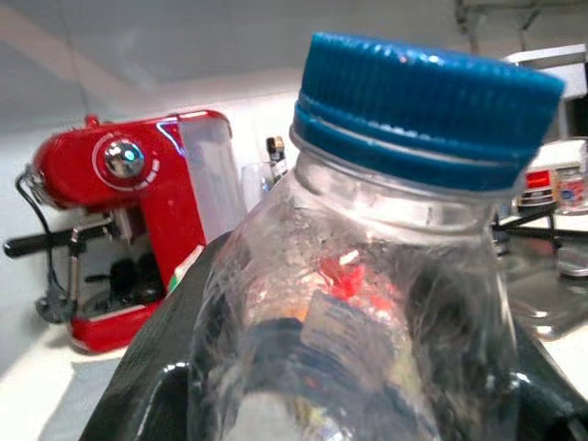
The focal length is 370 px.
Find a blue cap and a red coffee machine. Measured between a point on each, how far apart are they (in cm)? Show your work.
Blue cap: pixel (484, 105), depth ≈ 6.7 cm
Red coffee machine: pixel (158, 176), depth ≈ 48.1 cm
Gap in the image plane ≈ 21.6 cm
Depth gap = 48.1 − 6.7 = 41.4 cm
Distance = √(gap in the image plane² + depth gap²) = √(21.6² + 41.4²) = 46.7 cm
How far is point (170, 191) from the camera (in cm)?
48.8
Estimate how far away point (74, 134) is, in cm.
44.9
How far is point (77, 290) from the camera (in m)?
0.498
